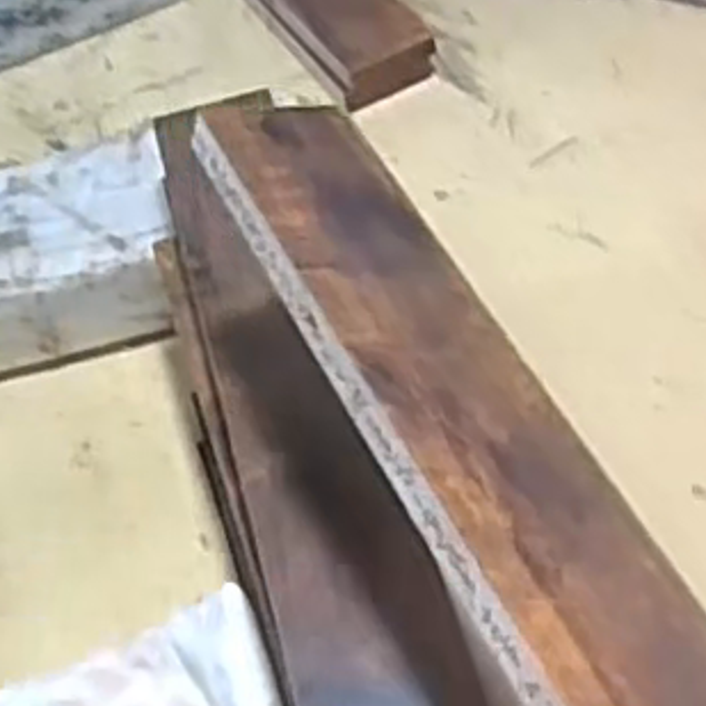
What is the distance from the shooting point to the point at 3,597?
65.2 cm

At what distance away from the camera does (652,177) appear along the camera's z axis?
761 mm

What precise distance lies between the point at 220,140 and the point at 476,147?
0.332 metres

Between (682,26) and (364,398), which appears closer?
(364,398)

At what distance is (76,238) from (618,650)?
0.423 metres

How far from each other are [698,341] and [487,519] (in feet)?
1.042

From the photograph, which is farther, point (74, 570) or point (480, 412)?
point (74, 570)

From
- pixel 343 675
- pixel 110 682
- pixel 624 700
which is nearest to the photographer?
pixel 624 700

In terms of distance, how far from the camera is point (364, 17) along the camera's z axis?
0.842m

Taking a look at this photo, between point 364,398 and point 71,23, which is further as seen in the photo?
point 71,23

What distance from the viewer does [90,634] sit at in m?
0.626

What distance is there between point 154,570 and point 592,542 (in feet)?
0.982

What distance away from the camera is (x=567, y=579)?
385mm

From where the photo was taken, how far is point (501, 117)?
816 millimetres

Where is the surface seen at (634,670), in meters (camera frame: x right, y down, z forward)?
(0.076, 0.085, 0.366)

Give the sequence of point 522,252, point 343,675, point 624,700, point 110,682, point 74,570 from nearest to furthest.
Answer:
point 624,700
point 343,675
point 110,682
point 74,570
point 522,252

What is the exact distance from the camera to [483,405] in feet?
1.409

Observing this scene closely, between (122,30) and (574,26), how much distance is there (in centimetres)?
30.0

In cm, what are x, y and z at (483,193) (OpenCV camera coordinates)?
(7.4, -9.1, 77.4)

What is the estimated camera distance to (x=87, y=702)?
58.9 centimetres

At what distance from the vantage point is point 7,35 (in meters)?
0.895

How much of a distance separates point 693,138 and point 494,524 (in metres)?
0.450

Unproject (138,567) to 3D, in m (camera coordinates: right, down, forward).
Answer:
(-0.099, 0.099, 0.648)
